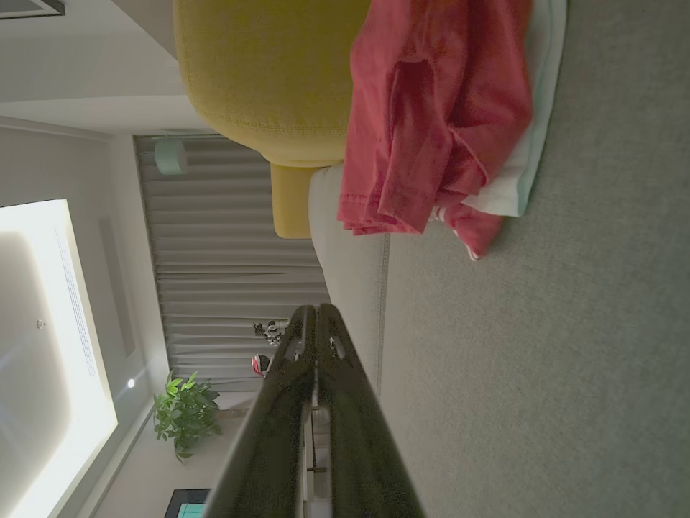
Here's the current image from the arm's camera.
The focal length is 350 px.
> I'd like to know which is nearer the camera: point 145,97 or point 631,21. Tell me briefly.
Looks like point 631,21.
> Which is further off, point 260,312 or point 31,319? Answer in a sentence.
It would be point 260,312.
> Quick check: how far is point 260,312 from point 145,97 in meters? Tell me briefly.
Looks like 2.76 meters.
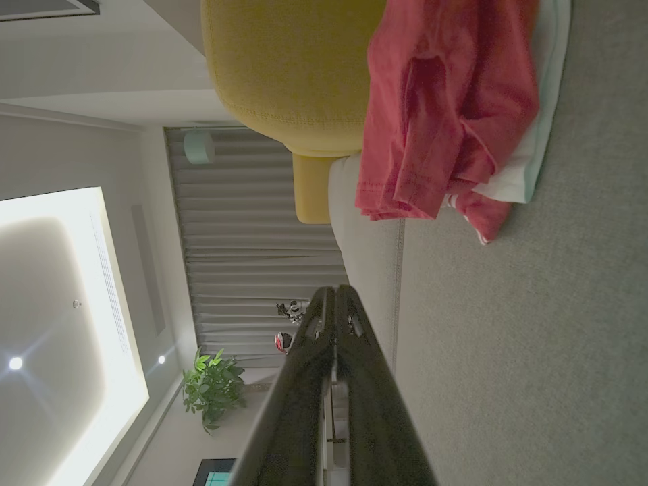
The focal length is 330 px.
> I'd like to know which is nearer the camera: point 236,413 or point 13,369. Tell me briefly.
Looks like point 13,369.
> Which is further off, point 173,318 or point 119,164? Answer in a sentence.
It would be point 173,318.
> Quick check: how far is point 252,390 from point 634,440 in meters? Tell me briefly.
Looks like 4.06 meters.
